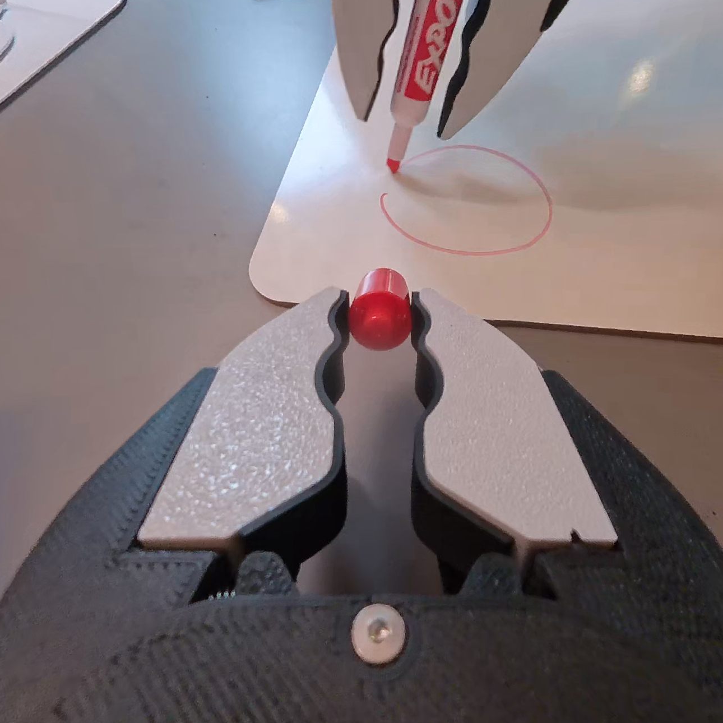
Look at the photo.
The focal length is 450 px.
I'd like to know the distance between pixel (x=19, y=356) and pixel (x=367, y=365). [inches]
6.1 in
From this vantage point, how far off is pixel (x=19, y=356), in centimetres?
20.5 cm
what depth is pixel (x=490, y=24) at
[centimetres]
15.3 cm
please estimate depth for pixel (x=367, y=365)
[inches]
6.8 in
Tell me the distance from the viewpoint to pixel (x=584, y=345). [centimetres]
16.1 cm
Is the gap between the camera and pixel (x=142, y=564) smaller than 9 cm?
yes
